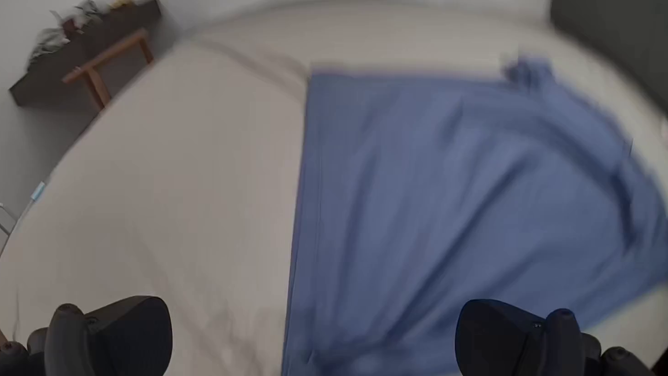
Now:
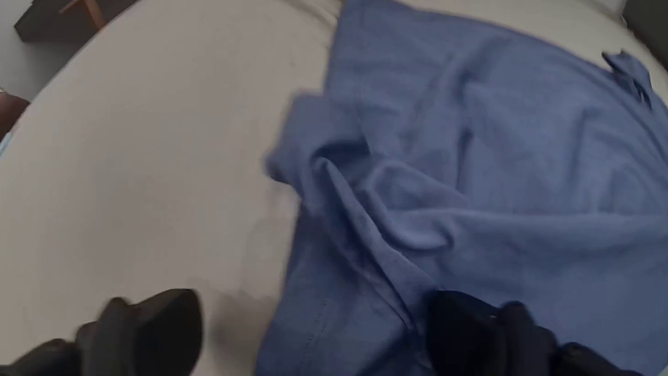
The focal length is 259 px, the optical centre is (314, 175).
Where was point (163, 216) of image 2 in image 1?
[243, 203]
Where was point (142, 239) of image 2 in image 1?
[231, 215]
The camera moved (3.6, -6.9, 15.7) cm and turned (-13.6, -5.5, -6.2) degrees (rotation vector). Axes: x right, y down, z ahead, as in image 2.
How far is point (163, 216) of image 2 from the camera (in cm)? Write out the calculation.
Match in image 1: (243, 203)
Lens distortion: too large to triangulate
Depth by eye ≈ 13.4 cm
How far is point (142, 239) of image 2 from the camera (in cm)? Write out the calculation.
Match in image 1: (231, 215)
Lens distortion: too large to triangulate
Depth by eye ≈ 12.7 cm
